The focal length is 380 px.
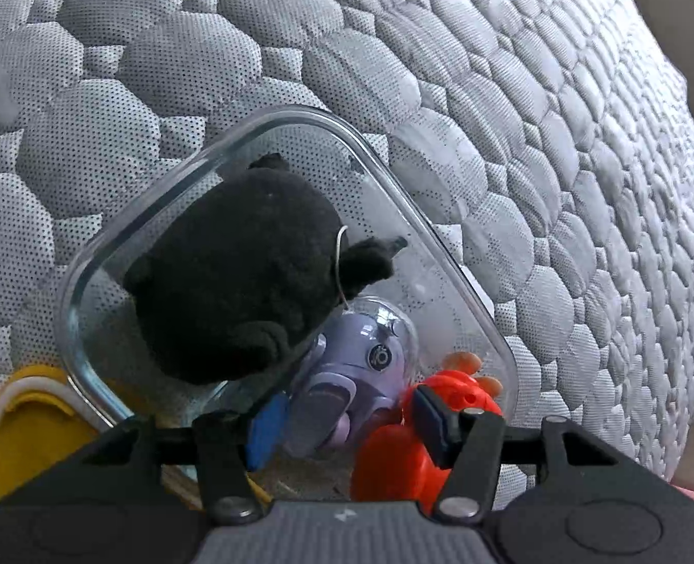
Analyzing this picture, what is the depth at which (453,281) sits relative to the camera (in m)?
0.226

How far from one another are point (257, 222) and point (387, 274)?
0.047m

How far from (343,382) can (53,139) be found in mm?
184

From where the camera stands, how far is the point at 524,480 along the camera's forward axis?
255 mm

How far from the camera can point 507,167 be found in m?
0.257

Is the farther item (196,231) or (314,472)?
(314,472)

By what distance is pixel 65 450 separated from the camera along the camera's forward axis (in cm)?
13.0

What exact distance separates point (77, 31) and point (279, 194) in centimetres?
17.0

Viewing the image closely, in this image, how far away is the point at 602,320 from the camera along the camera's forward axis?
308 millimetres

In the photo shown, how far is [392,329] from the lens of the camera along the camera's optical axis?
184mm

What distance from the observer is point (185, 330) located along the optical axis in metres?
0.111

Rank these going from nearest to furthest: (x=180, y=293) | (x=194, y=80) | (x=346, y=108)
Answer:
(x=180, y=293) → (x=194, y=80) → (x=346, y=108)

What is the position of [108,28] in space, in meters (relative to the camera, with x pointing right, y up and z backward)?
(-0.131, 0.144, -0.146)

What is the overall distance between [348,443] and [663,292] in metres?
0.506

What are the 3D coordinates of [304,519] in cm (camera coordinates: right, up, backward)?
(-0.7, -3.7, -5.2)

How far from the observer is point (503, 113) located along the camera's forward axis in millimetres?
260

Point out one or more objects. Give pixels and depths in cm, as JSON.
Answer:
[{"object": "purple toy", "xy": [346, 391], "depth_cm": 16.0}]

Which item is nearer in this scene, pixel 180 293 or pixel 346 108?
pixel 180 293
